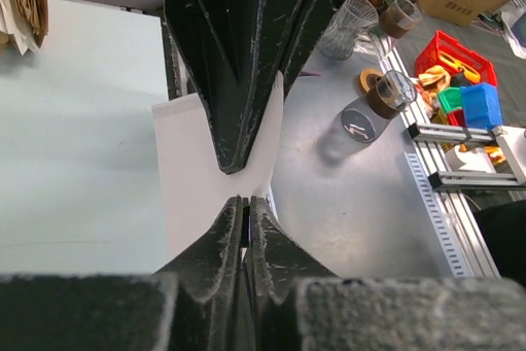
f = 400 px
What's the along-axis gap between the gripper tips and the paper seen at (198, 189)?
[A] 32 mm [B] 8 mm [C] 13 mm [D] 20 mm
A
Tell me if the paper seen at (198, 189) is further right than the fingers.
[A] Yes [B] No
B
